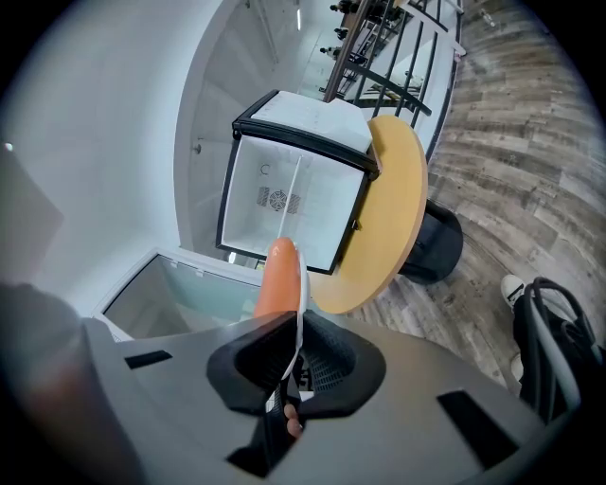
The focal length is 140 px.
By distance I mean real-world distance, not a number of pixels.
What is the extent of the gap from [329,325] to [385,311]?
1.31 metres

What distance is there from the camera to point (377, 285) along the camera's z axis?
13.18 inches

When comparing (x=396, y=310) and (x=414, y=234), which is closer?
(x=414, y=234)

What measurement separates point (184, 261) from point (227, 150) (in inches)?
89.62

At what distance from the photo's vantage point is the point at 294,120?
14.44 inches

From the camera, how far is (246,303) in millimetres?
1612

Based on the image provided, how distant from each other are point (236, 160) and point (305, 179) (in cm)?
32.0

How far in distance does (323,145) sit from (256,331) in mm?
463

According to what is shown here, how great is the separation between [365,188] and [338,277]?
34.8 centimetres

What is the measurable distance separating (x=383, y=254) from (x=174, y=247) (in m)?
2.00

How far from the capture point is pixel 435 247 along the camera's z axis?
77.6cm

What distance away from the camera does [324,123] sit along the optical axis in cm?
38.6

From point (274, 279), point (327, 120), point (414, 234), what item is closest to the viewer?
point (274, 279)

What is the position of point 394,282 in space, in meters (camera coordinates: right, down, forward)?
(0.777, 0.355, 1.066)

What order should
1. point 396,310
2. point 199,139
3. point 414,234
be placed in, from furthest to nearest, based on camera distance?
point 199,139
point 396,310
point 414,234

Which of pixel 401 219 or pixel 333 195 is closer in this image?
pixel 401 219

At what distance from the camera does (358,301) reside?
1.280 feet

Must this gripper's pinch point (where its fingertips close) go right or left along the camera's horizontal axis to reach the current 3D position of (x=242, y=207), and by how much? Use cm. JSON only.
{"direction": "left", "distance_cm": 25.2}

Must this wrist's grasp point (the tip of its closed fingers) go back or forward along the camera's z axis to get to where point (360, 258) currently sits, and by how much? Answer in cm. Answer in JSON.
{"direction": "forward", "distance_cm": 33.4}

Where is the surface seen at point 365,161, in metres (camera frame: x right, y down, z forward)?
(0.201, -0.251, 0.398)

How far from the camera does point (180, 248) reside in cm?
138.9

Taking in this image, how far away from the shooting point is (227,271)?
4.578 feet

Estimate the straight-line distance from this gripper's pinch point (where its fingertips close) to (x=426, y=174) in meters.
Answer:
0.39

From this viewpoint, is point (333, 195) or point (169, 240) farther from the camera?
point (169, 240)

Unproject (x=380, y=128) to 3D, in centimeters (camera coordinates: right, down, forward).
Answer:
(30.8, -44.6, 44.0)

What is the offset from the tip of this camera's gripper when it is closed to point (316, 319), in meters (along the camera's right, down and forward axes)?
(0.017, 0.003, -0.013)

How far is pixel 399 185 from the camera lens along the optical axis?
0.33 m
